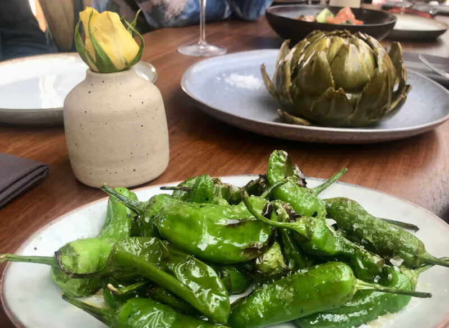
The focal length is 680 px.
At its longest, the dark ceramic bowl measures roughly 15 cm.
Edge to edge, the ceramic bud vase @ [115, 129] spans 7 cm.
The grilled globe artichoke appears at a camera distance of 55 cm.
The estimated length of the grilled globe artichoke is 11 cm.
For the dark ceramic bowl versus the ceramic bud vase @ [115, 129], the deeper object is the dark ceramic bowl.
